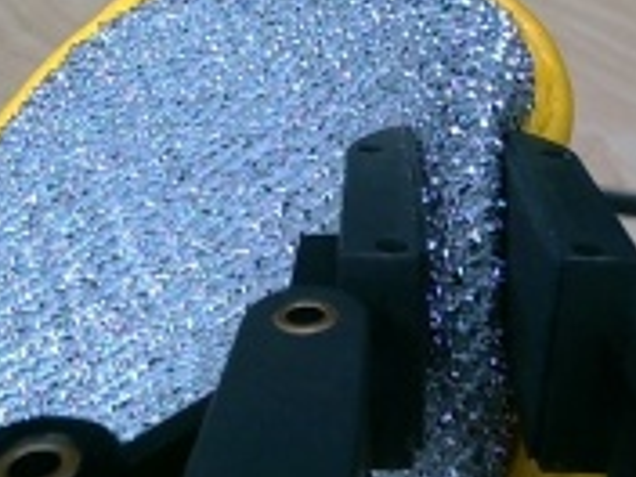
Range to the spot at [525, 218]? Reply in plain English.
About 8.6 centimetres.
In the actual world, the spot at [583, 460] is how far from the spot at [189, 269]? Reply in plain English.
Straight line: 6.0 centimetres.
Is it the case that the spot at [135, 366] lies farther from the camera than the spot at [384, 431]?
Yes
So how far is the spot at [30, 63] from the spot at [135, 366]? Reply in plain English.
About 35.2 centimetres apart.
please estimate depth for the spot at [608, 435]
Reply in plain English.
About 7.8 centimetres.
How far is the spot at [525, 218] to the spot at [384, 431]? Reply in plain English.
roughly 2.8 centimetres
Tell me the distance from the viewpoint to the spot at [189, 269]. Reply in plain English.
It's 11.5 centimetres away.
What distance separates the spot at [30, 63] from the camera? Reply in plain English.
About 41.8 centimetres from the camera.
